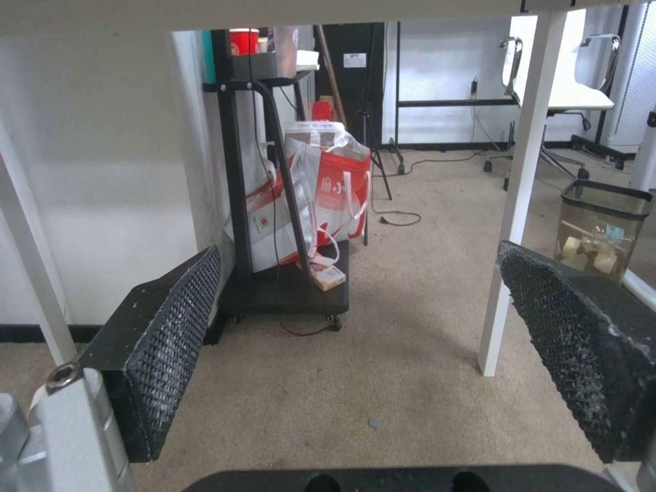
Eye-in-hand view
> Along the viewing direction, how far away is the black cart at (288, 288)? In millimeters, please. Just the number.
1054
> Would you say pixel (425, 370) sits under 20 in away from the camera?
No
